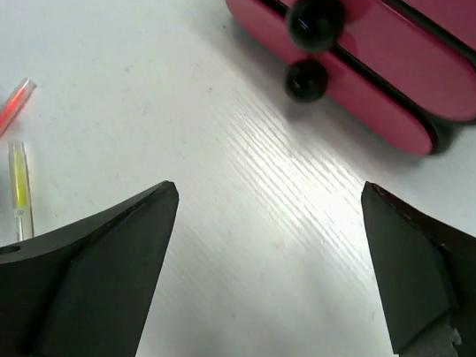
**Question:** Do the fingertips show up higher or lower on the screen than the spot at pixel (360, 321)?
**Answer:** higher

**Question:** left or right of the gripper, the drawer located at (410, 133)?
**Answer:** right

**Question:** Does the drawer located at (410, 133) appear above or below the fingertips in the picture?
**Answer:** above

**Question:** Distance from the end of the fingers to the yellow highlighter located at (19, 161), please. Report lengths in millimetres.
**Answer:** 221 mm

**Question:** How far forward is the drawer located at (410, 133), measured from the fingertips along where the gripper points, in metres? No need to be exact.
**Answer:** 0.06 m

